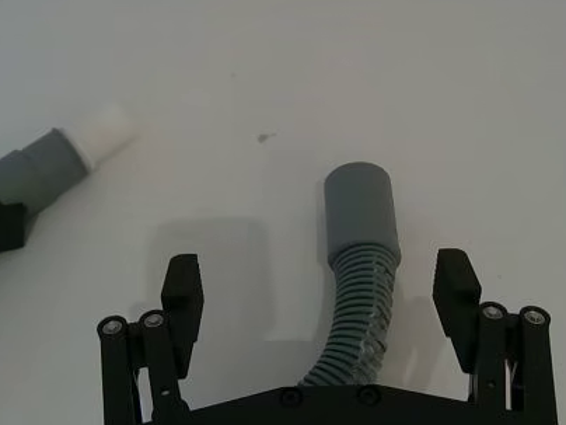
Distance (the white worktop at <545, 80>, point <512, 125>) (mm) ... 36
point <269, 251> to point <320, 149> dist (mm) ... 54
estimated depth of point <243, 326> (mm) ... 202
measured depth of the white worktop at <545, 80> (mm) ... 262
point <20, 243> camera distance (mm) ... 219
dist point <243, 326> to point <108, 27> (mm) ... 181
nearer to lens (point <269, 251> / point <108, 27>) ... point <269, 251>
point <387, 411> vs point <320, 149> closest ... point <387, 411>
